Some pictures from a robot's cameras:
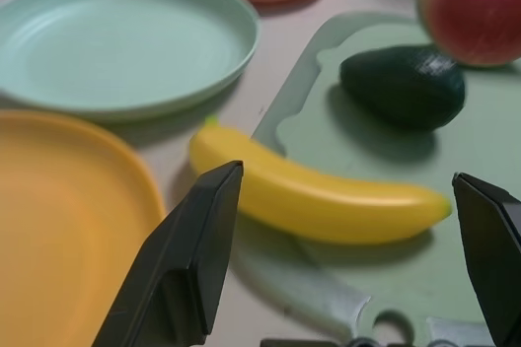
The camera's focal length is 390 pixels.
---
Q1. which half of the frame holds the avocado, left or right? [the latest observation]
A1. right

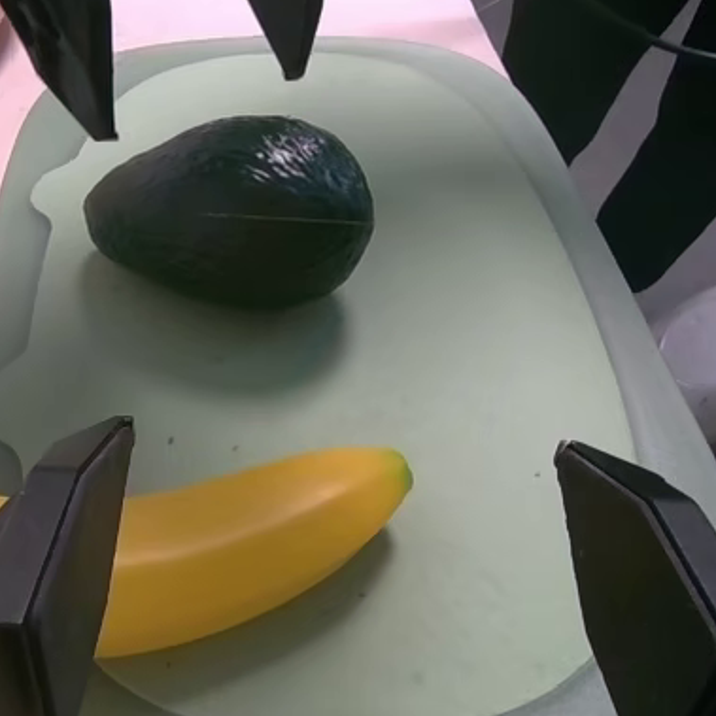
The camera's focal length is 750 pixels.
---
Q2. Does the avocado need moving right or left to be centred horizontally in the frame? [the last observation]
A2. right

